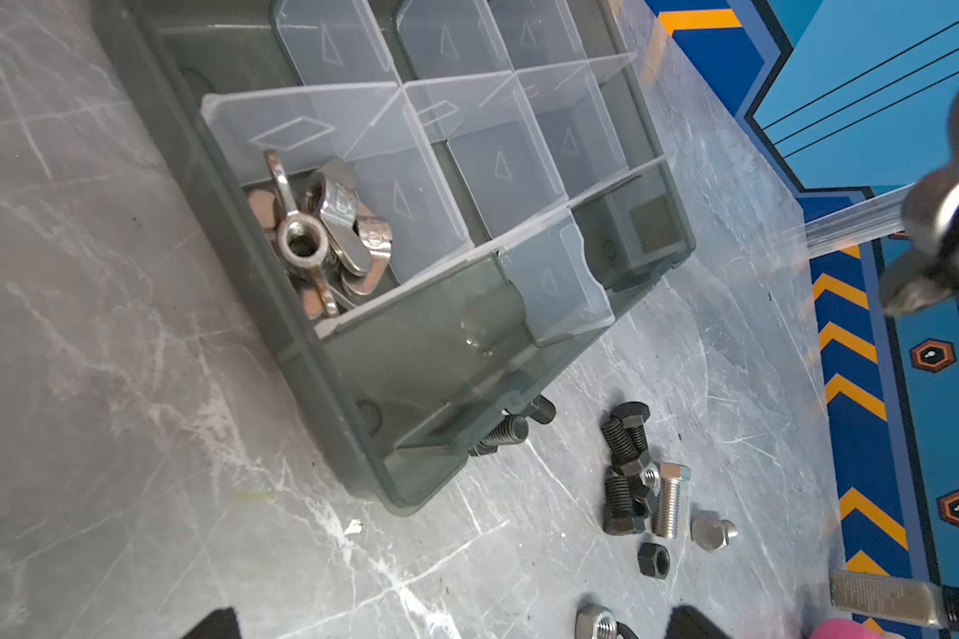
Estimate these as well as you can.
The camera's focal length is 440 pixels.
Which side, right or left, should the arm veer to avoid clipping the black hex nut at column 653, row 554?
Left.
Would panning the wrist camera slightly left bring the black hex nut at column 653, row 554 nearer the image centre?
No.
